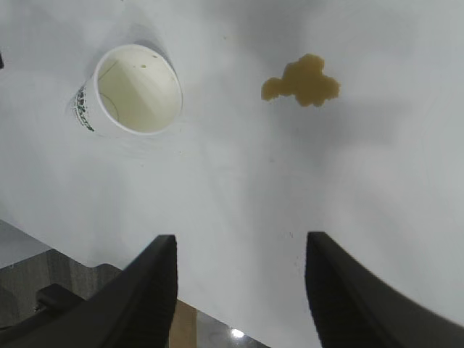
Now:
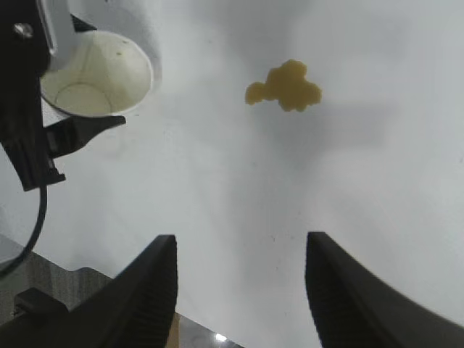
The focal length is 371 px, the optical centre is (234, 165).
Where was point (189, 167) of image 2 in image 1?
[206, 164]
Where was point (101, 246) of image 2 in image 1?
[119, 242]
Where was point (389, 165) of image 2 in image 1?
[409, 160]
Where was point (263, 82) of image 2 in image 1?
[280, 77]
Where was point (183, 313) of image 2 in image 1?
[200, 308]
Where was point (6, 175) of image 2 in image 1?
[26, 174]
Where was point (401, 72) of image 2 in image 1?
[421, 64]
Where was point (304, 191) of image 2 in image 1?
[322, 187]
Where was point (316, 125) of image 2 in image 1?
[334, 120]
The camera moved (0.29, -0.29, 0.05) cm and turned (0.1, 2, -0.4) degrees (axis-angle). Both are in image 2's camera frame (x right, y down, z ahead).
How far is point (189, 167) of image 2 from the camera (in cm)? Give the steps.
In image 1: (206, 164)
Lens distortion: small
With the camera's turn undone = (206, 164) rotated by (-0.1, -2, 0.4) degrees = (193, 164)
Disparity in x = 193 − 189 = 4 px, too small to triangulate
Depth ≈ 35.7 cm
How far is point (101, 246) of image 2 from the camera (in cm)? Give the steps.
In image 1: (119, 242)
Lens distortion: small
With the camera's turn undone = (119, 242) rotated by (-0.1, -2, 0.4) degrees = (104, 243)
Disparity in x = 104 − 101 = 3 px, too small to triangulate
Depth ≈ 43.3 cm
